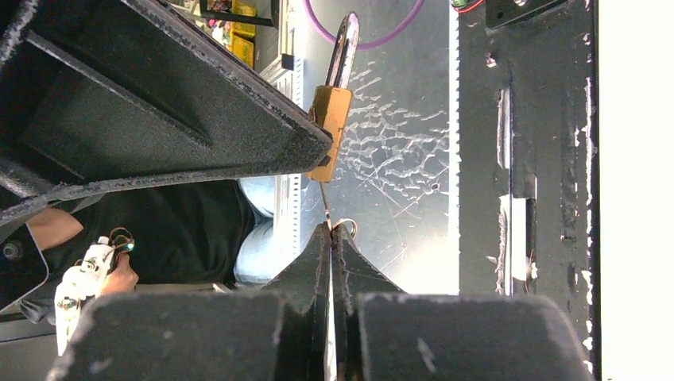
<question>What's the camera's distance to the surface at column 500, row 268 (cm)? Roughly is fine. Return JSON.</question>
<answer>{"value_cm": 31}</answer>
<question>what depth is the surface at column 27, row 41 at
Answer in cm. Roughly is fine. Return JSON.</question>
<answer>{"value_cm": 8}</answer>
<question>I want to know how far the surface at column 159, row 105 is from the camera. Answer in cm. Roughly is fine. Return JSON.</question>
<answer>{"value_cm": 10}</answer>
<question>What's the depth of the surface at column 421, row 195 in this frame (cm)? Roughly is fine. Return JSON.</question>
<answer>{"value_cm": 39}</answer>
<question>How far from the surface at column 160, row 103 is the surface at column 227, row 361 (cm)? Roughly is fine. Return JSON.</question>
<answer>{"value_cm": 9}</answer>
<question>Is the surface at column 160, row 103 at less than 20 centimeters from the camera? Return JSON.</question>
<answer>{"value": true}</answer>
